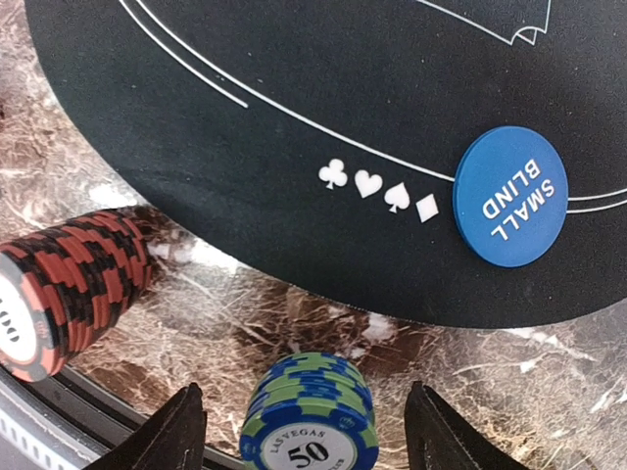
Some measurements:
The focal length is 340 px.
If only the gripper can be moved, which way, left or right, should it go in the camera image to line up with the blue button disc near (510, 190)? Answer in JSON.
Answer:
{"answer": "right"}
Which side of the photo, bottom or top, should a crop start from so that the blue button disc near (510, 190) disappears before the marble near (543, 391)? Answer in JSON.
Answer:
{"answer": "top"}
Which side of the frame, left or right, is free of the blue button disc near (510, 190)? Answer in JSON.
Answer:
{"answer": "left"}
